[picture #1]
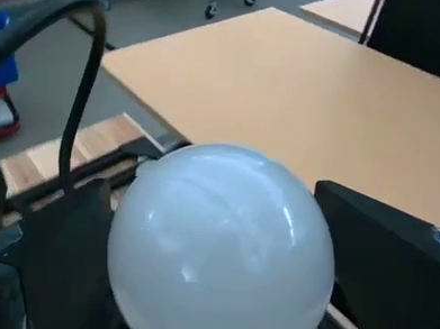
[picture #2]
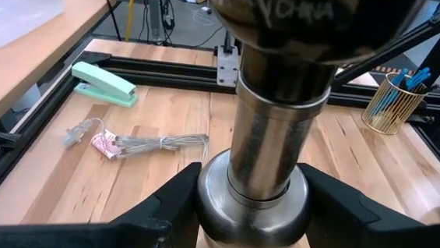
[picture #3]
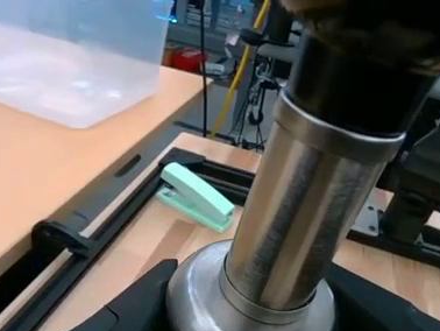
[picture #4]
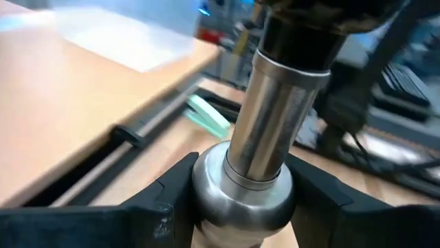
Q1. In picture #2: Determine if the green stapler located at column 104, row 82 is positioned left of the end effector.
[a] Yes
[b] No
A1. a

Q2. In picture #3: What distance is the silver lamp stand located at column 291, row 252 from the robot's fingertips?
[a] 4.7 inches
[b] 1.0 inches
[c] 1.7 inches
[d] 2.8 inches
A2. c

